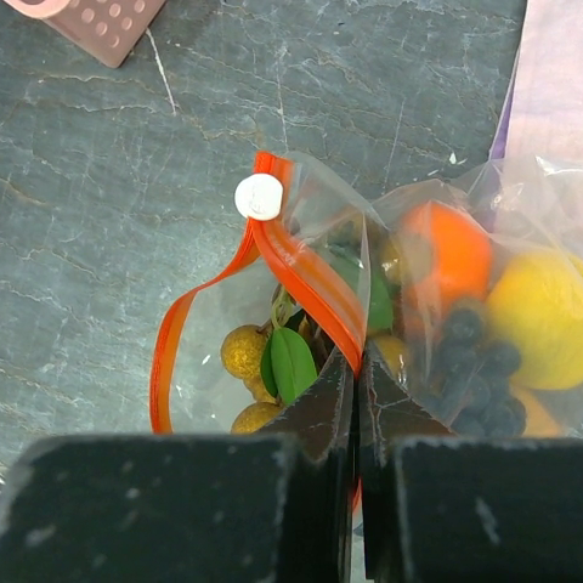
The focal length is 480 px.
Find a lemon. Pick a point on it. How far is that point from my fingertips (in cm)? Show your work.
Where the fingertips would meet: at (357, 346), depth: about 14.9 cm
Lemon: at (553, 306), depth: about 27.1 cm
Ahead = object depth - fingertip depth = 27.1 - 14.9 = 12.2 cm
Right of the fingertips: about 11.1 cm
Down from the fingertips: about -0.9 cm
Distance = sqrt(ahead^2 + right^2 + down^2) = sqrt(12.2^2 + 11.1^2 + (-0.9)^2) = 16.5 cm
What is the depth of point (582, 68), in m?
0.317
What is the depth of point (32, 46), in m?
0.340
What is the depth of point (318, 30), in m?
0.335
